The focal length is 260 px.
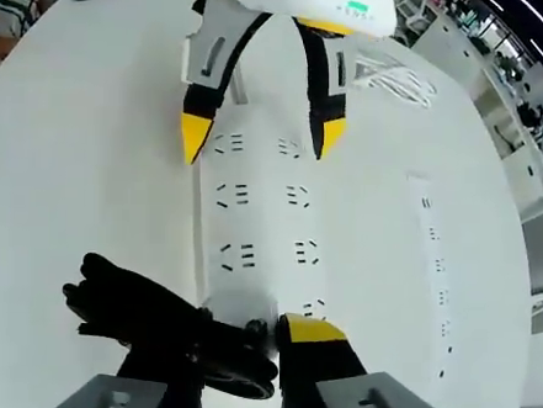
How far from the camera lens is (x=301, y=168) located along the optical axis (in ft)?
0.73

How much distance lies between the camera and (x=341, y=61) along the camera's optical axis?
159 millimetres

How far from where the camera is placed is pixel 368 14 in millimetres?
78

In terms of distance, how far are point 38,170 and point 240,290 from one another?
0.20m

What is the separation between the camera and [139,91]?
22.5 centimetres

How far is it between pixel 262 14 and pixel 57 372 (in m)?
0.28

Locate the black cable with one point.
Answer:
(160, 322)

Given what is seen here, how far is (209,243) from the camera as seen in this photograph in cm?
17.7

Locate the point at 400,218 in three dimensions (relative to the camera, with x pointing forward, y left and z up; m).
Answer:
(0.281, -0.153, -0.017)

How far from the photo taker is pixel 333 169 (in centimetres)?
26.9

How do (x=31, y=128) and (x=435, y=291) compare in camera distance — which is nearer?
(x=31, y=128)

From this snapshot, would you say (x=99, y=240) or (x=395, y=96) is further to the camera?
(x=395, y=96)

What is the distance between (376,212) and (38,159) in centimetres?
34.5

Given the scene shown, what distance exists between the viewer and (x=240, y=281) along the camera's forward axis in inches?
6.56

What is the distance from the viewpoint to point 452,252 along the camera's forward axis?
0.995ft

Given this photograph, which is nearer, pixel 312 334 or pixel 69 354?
pixel 312 334

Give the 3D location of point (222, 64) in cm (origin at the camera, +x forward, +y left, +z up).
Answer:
(14.0, 2.8, 8.5)

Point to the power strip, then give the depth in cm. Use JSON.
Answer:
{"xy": [264, 200], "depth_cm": 19.3}

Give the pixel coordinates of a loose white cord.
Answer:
(394, 75)

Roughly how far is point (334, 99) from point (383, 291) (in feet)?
0.61
